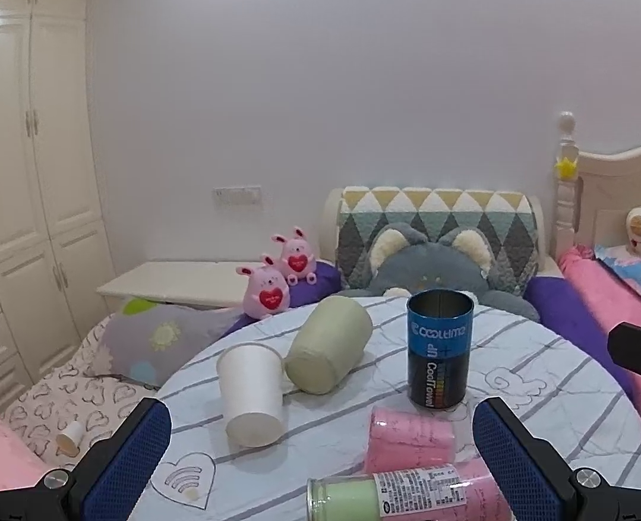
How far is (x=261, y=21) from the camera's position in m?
1.237

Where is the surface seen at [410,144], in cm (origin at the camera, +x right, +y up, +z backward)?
(31.9, 41.9, -123.5)

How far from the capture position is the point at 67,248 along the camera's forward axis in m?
1.632

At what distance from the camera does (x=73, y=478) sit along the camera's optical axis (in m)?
0.059

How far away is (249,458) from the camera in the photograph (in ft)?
0.962

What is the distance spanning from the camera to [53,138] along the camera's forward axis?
1.484 metres

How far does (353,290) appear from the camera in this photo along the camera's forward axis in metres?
1.084

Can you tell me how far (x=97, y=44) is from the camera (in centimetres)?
150.6

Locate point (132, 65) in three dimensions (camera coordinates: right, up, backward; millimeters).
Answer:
(-933, 1007, -1484)

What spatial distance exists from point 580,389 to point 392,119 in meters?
1.111

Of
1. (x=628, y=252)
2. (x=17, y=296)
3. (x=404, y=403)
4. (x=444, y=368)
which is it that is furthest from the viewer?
(x=17, y=296)

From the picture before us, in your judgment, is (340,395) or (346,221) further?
(346,221)

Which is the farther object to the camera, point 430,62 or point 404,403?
point 430,62

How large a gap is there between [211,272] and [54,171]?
1070 mm

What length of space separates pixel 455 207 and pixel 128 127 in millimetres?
1583

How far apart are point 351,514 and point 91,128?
7.230 ft

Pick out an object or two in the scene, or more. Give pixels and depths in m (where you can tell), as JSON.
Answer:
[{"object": "white paper cup", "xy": [252, 395], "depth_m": 0.310}, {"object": "blue can", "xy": [439, 347], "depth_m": 0.314}, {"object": "clear pink-and-green cup", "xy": [408, 517]}, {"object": "small pink cup", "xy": [409, 436], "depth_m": 0.240}, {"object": "round striped table", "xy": [553, 416], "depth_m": 0.294}, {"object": "grey plush cat", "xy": [438, 267], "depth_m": 0.994}]

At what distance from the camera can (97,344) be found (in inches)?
47.96
